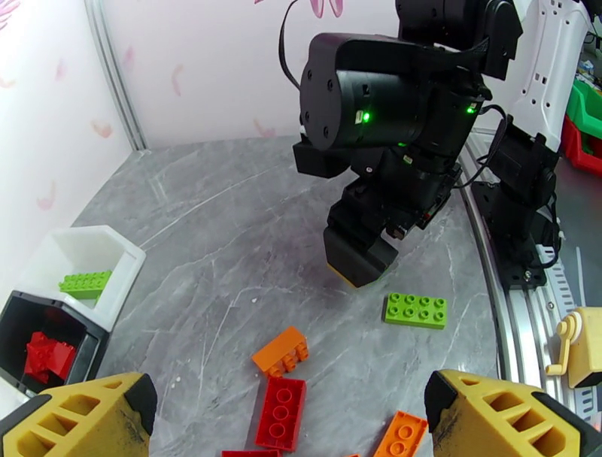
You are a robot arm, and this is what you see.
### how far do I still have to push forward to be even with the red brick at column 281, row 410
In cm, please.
Around 8 cm to go.

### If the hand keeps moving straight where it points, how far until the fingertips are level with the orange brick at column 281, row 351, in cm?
The orange brick at column 281, row 351: 13 cm.

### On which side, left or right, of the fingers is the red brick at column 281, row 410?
Left, as far as I can tell.

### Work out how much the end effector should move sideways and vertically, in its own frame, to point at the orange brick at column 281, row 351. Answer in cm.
Go 1 cm to the left and 12 cm down.

